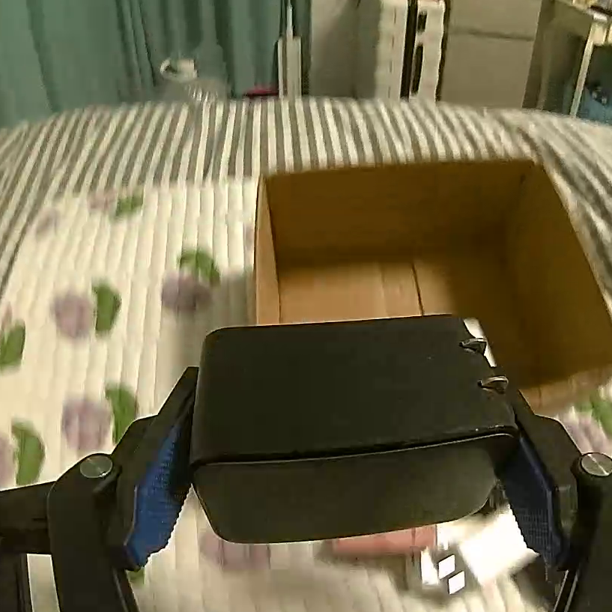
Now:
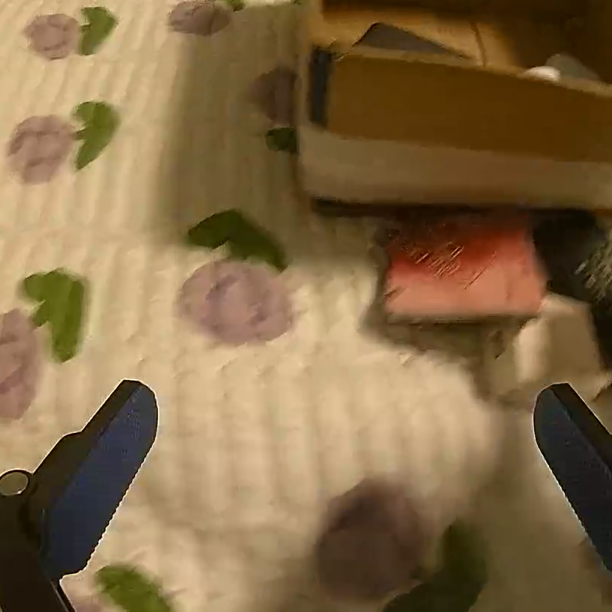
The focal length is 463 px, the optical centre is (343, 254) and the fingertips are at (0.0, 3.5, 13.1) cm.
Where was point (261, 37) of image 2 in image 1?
[234, 311]
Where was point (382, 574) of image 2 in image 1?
out of view
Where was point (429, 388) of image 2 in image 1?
[365, 589]
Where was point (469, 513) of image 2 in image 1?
out of view
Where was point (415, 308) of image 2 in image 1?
[351, 549]
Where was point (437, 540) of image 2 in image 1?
out of view
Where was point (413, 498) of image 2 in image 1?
out of view
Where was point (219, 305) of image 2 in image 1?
[225, 550]
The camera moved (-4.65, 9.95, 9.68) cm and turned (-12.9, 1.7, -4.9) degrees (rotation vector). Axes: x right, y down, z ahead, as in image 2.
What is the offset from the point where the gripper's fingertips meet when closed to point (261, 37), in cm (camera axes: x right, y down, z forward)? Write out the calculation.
Same point in image 1: (234, 311)
Lens distortion: too large to triangulate
Estimated depth ≈ 27.8 cm
Right of the camera ≈ -5.5 cm
Down from the camera ≈ -14.3 cm
From the fingertips = (right, down, depth) − fingertips = (-5.5, -14.3, 27.8) − (0.0, 3.5, 13.1) = (-5.5, -17.8, 14.7) cm
If I closed now, would that point be between the fingertips? no
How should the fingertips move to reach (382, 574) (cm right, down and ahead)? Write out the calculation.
Same point in image 1: out of view, so can't triangulate
Estimated depth ≈ 13.7 cm
Right of the camera ≈ 1.4 cm
Down from the camera ≈ 11.5 cm
From the fingertips = (right, down, depth) − fingertips = (1.4, 11.5, 13.7) − (0.0, 3.5, 13.1) = (1.4, 8.0, 0.6) cm
If I closed now, would that point be between the fingertips? no
